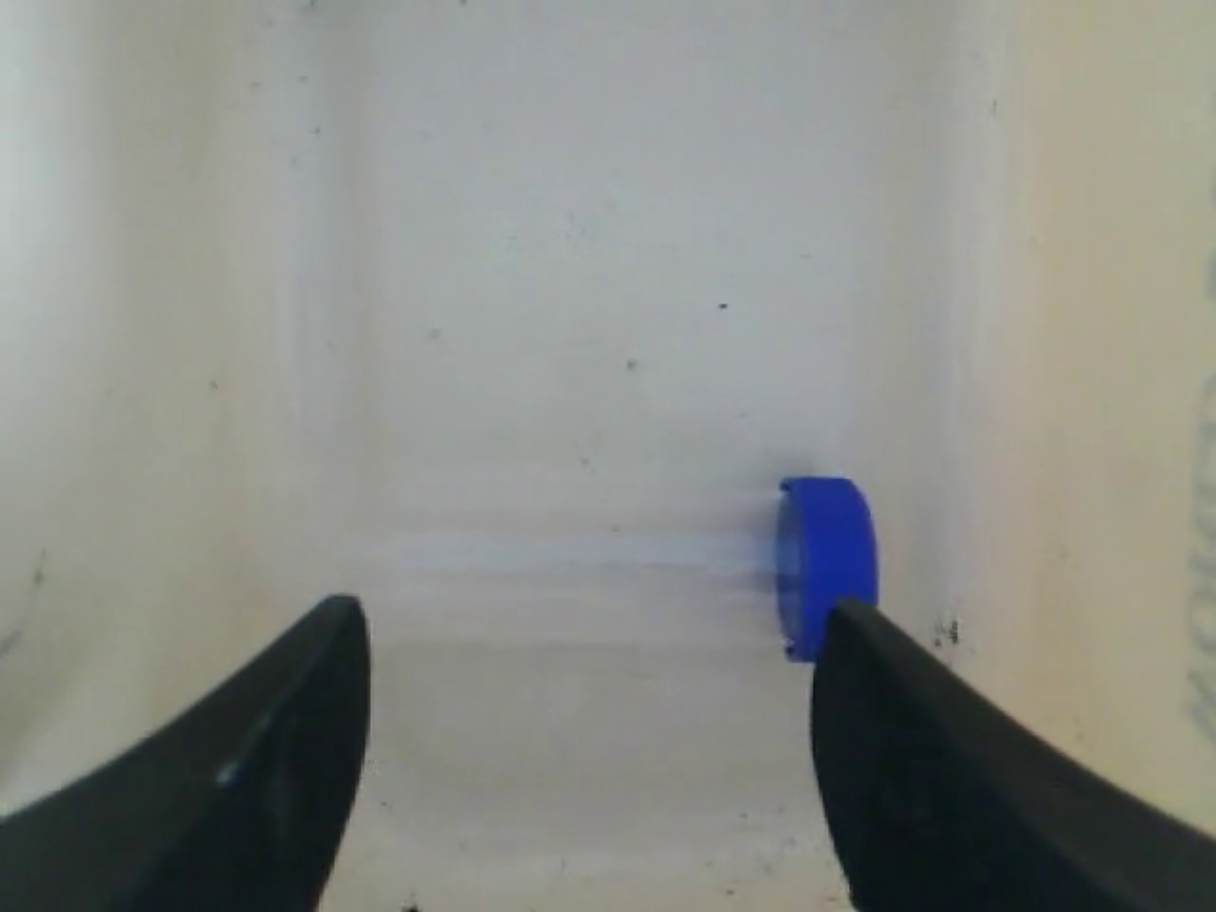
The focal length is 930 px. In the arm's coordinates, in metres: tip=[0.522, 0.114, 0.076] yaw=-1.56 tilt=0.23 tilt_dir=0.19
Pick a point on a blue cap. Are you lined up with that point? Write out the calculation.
Blue cap: pixel (825, 531)
Where the gripper would land: (610, 530)
Gap right in the image ~ 0.038 m
Gap up in the image ~ 0.007 m
Image right, in the arm's axes = (cos(yaw), sin(yaw)) = (cos(-1.56), sin(-1.56)) = (0.011, -1.000)
Image up, in the arm's axes = (-sin(yaw), cos(yaw)) = (1.000, 0.011)
Move = gap right * image right + gap up * image up = 0.038 * (0.011, -1.000) + 0.007 * (1.000, 0.011) = (0.007, -0.038) m
Goal = tip + move = (0.522, 0.114) + (0.007, -0.038) = (0.529, 0.076) m
Distance to move = sqrt(0.007**2 + (-0.038)**2) = 0.039 m
Lined up (within 0.02 m)? 0.039 >= 0.02, so no
